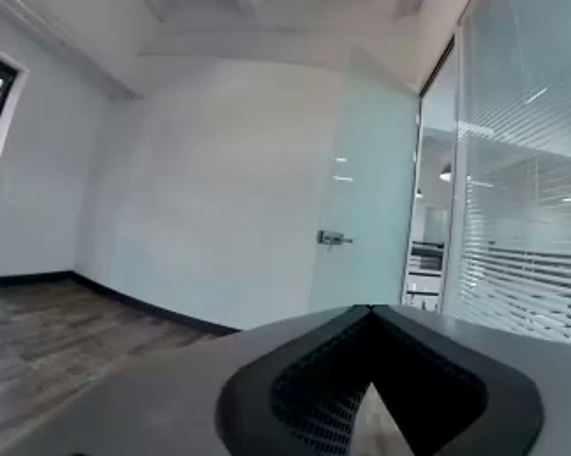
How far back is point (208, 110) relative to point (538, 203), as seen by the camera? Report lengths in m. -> Roughly 1.91 m
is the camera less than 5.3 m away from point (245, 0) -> Yes
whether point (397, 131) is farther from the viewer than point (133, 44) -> No
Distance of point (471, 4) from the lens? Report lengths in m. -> Roughly 0.84 m
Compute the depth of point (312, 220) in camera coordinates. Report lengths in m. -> Roughly 2.20 m
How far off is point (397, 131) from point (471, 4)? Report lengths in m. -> Roughly 1.07 m
